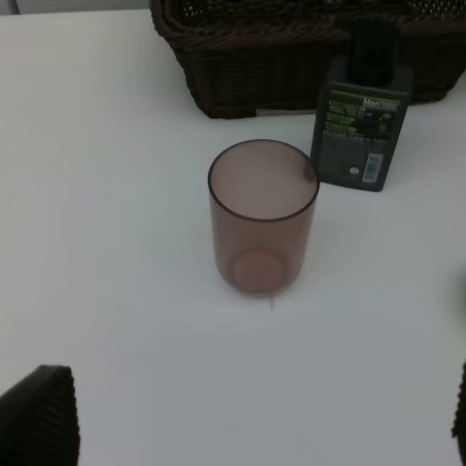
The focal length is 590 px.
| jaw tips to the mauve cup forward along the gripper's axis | 27.0 centimeters. |
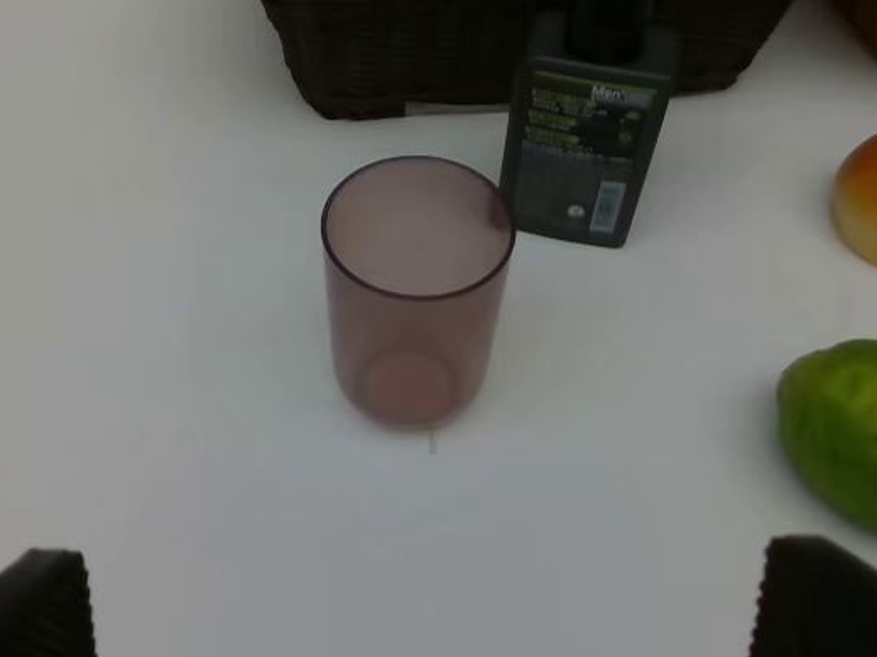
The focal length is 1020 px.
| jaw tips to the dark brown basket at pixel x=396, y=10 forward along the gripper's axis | 38.1 centimeters. |
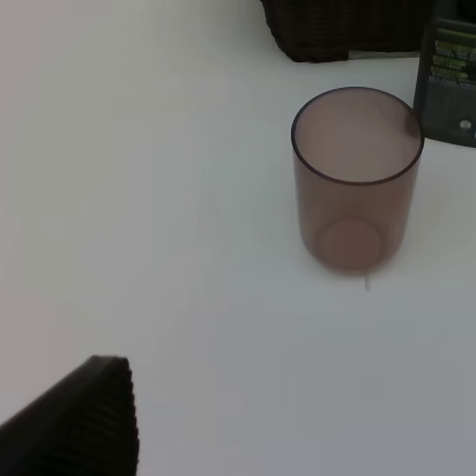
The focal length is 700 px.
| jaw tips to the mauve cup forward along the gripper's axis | 27.0 centimeters. |
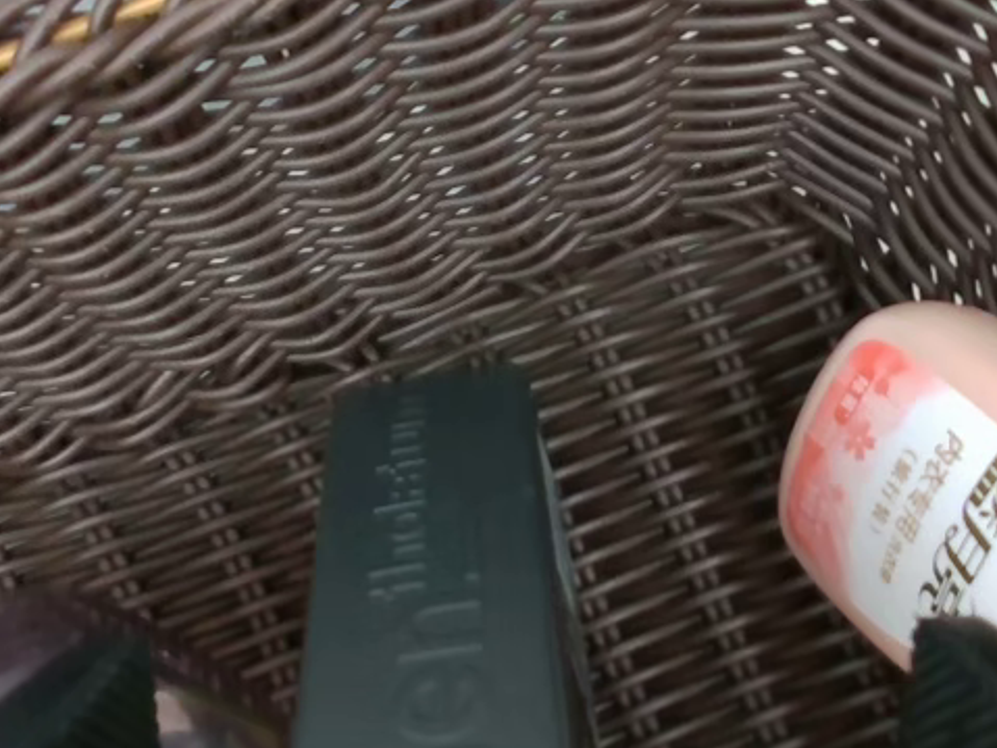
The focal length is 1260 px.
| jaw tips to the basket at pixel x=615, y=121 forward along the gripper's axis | 12.2 centimeters. |
